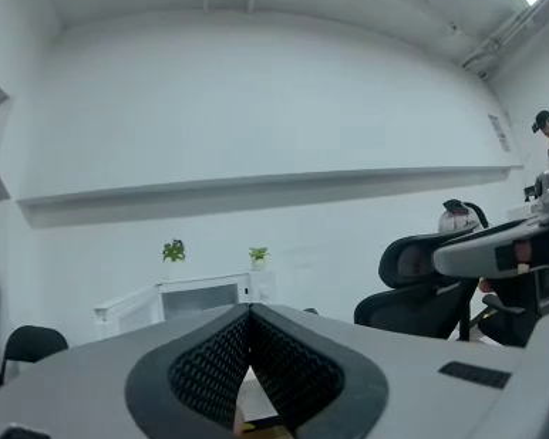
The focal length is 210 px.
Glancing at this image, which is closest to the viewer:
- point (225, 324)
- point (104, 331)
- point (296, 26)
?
point (225, 324)

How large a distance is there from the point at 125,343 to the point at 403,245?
637mm

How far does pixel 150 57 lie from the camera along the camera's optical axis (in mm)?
1099

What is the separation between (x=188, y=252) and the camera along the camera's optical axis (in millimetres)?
1130

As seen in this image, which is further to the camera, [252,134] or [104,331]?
[252,134]

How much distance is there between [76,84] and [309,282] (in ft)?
6.728

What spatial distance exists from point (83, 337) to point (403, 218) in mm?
2266

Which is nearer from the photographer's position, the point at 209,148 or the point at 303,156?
the point at 209,148

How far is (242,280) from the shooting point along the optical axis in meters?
0.804

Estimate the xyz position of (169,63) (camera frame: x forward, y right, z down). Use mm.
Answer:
(1128, -694, -1066)

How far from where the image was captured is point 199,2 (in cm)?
122.7

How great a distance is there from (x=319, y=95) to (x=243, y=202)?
91.6cm

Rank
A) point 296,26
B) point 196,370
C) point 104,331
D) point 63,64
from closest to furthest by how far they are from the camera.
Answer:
1. point 196,370
2. point 104,331
3. point 63,64
4. point 296,26

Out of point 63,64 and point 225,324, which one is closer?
point 225,324

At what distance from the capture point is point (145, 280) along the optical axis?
104.8cm

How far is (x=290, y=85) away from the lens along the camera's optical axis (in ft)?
4.299

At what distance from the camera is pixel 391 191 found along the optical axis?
154.5 cm

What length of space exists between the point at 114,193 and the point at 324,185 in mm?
1296

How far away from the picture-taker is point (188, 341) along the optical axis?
71 mm

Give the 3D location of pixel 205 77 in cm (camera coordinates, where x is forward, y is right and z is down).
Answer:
(116.8, -43.3, -92.6)

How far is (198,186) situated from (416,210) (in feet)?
5.310

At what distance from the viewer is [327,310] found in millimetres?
1282

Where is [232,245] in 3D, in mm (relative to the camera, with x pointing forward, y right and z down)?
(1199, -235, 148)
